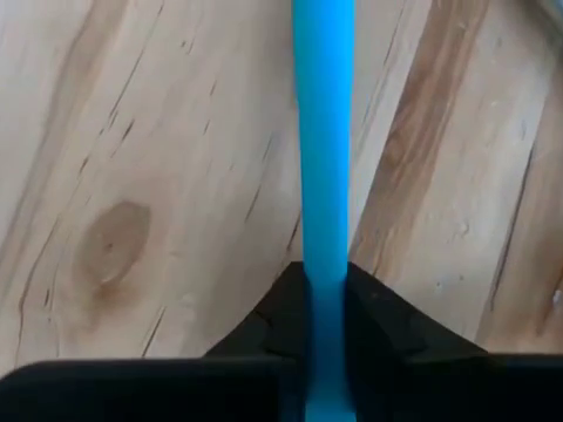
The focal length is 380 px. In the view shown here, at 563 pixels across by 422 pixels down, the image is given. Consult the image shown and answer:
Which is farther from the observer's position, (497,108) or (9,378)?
(497,108)

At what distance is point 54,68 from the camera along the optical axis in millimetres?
86

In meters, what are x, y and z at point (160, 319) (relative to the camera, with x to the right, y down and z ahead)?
(-0.028, 0.025, 0.089)

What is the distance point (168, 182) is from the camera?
8.8 centimetres

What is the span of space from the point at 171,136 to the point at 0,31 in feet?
0.14

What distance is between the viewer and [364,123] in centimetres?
9.0

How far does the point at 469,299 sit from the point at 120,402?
3.29 inches

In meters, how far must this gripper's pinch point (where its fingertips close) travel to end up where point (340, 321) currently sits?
0.02

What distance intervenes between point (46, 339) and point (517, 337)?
113 millimetres

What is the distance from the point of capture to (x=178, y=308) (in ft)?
0.29

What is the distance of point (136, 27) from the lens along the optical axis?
87mm

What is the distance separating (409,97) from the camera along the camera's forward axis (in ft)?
0.30

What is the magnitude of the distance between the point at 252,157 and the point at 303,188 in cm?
1.5

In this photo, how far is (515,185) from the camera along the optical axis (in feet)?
0.30

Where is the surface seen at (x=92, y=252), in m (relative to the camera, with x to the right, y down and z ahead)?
(-0.043, 0.010, 0.088)

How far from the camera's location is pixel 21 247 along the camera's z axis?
87 millimetres

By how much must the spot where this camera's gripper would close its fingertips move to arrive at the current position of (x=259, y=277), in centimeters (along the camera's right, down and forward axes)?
(-1.8, -0.3, -1.9)

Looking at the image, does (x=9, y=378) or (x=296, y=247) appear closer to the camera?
(x=9, y=378)

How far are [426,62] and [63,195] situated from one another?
0.296ft

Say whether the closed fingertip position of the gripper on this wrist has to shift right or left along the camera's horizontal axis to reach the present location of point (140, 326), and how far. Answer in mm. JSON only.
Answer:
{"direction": "left", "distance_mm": 45}

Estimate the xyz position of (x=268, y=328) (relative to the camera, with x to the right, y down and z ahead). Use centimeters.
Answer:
(-0.2, 2.1, 6.6)

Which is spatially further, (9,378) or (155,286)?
(155,286)

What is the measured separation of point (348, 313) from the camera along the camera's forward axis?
0.08 meters

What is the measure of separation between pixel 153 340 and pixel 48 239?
33 millimetres
